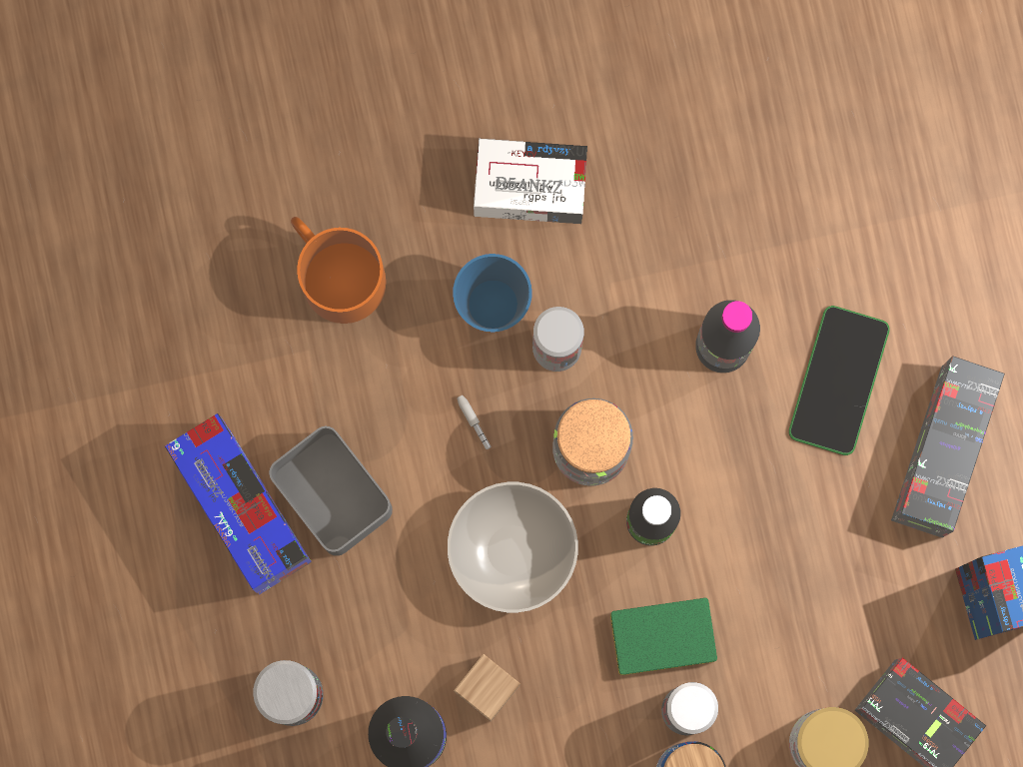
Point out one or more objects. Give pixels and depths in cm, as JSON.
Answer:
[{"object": "jar", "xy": [592, 441], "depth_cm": 335.1}, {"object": "box", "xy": [529, 181], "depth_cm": 345.2}]

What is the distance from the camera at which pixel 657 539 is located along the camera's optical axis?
11.096 ft

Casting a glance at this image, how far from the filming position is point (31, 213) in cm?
351.4

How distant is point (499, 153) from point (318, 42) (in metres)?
0.25

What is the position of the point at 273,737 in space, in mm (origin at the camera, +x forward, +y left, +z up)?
(3445, 255, -379)

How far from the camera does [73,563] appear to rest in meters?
3.47

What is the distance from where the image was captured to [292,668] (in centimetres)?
333.2

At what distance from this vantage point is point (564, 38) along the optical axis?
353.7 centimetres

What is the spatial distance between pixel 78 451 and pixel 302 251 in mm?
333

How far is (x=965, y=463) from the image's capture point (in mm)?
3387

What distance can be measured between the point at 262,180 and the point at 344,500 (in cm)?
36.4

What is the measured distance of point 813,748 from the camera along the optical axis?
131.24 inches

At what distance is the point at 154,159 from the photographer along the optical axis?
3.52m

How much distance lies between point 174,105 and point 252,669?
624 mm

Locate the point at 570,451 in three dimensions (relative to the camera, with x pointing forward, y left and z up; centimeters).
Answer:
(334.9, -6.2, -7.1)
